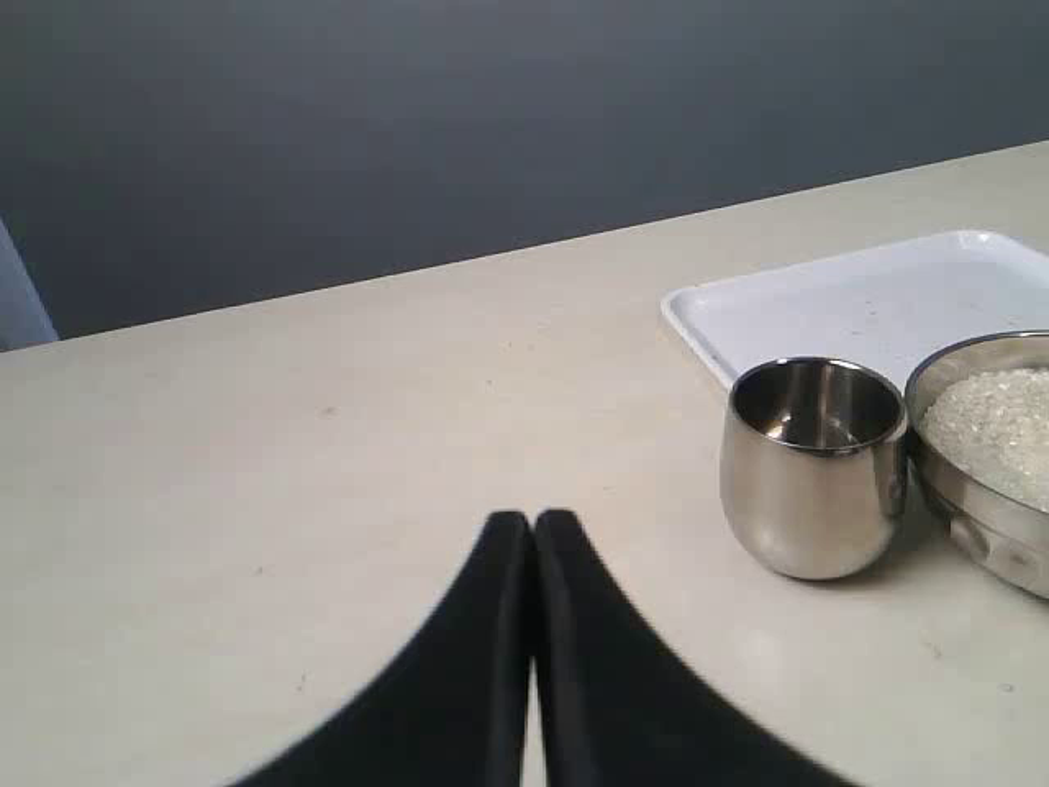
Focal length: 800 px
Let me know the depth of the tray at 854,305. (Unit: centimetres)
57.3 centimetres

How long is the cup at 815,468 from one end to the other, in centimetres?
10.7 centimetres

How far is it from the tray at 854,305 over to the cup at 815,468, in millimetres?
288 millimetres

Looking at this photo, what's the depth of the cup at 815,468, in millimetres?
324 millimetres

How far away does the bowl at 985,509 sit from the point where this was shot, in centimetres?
32.1 centimetres

